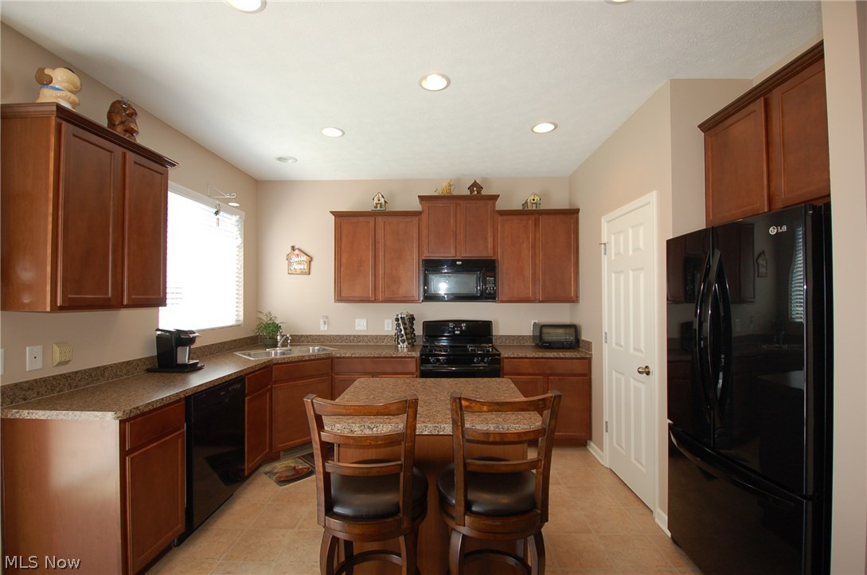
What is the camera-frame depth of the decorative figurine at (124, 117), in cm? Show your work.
Opposite edges: (123, 99), (123, 136)
Physical size parallel to the image plane ≈ 22.0 cm
Apparent size = 136 - 99 = 37 px
Focal length ≈ 360 px
Depth = focal length · physical size / apparent size = 360 · 22.0 / 37 = 214.1 cm
